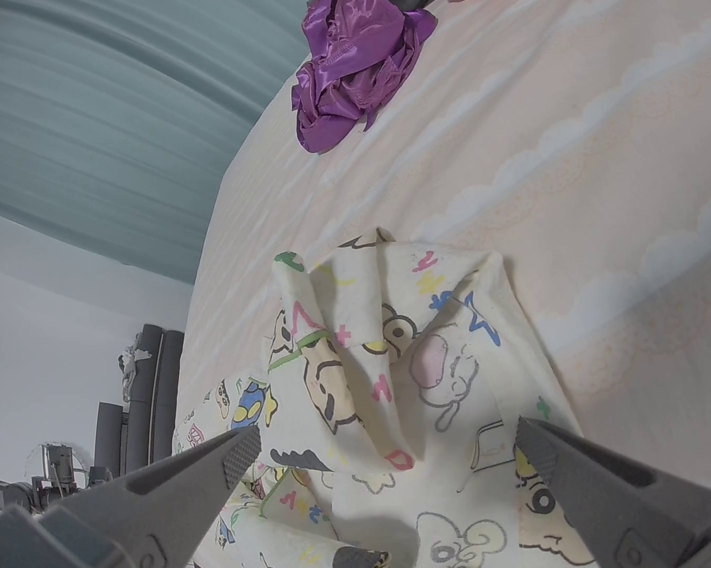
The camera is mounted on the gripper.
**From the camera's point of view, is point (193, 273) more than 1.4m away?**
Yes.

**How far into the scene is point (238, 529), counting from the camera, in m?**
0.122m.

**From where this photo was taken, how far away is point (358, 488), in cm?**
12.1cm.

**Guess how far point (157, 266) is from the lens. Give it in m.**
1.990m.

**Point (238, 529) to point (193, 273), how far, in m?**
2.430m.

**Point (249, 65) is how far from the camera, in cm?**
109.6cm.

